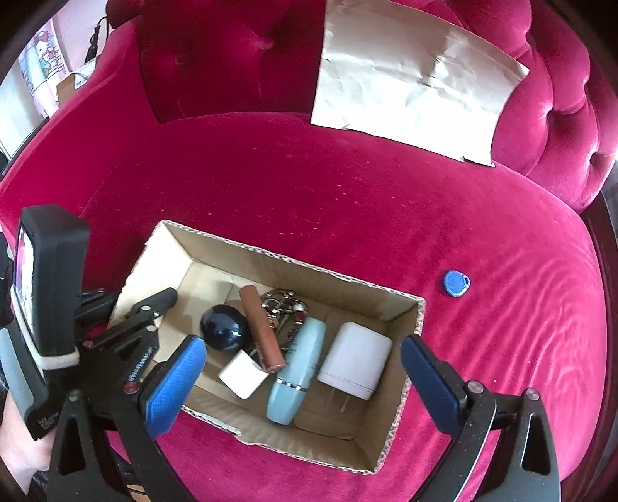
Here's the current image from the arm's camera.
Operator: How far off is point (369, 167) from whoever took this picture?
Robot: 27.3 cm
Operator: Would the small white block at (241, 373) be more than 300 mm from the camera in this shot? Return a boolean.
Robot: False
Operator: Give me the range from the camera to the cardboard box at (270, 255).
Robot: 15.3 cm
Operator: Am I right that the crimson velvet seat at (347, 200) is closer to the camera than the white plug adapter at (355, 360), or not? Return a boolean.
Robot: False
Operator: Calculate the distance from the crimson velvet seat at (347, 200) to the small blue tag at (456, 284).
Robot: 14.9 cm
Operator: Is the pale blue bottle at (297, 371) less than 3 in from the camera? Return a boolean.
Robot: False
